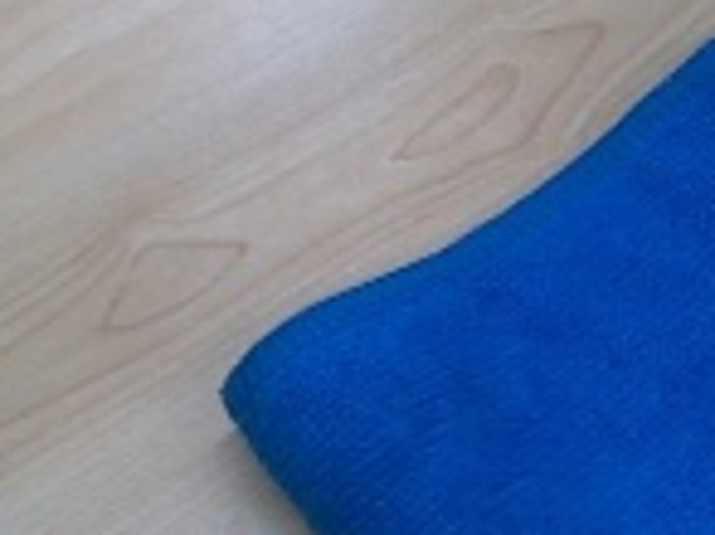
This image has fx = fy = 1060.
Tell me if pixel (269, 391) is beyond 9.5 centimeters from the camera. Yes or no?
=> yes
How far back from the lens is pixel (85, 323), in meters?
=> 0.194 meters
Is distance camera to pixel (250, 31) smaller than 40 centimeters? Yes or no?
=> yes
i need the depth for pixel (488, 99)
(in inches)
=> 9.0 inches
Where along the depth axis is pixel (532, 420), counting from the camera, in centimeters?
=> 17.7 centimeters
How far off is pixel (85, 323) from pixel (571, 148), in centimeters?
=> 10.5 centimeters
